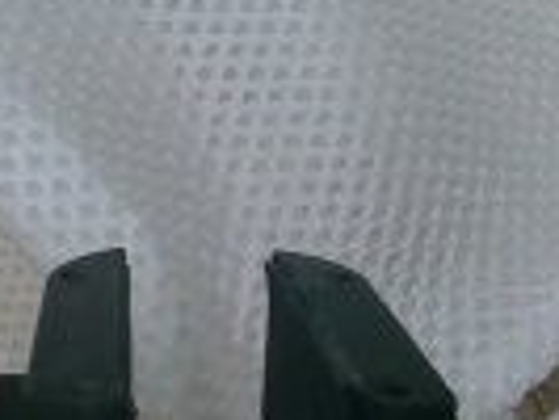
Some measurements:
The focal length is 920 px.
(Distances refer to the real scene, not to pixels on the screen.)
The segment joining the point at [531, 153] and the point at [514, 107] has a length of 0.9 centimeters.
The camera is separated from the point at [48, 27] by 15.7 centimeters.
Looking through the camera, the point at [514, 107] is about 18.5 centimeters away.
